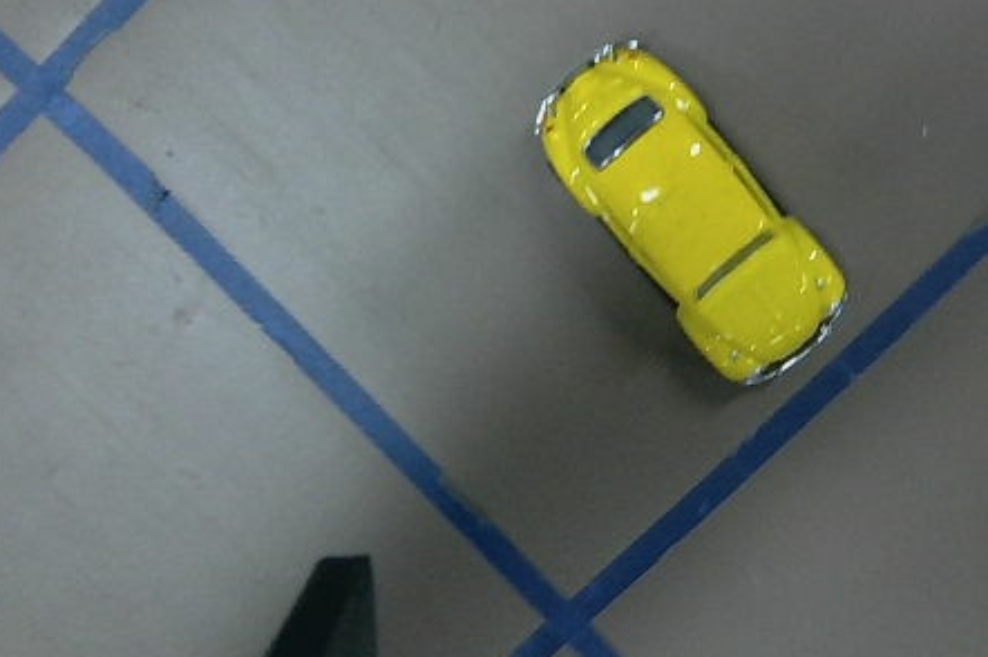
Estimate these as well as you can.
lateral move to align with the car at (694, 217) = Right: 1.3 cm.
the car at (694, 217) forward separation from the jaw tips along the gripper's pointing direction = 14.4 cm.
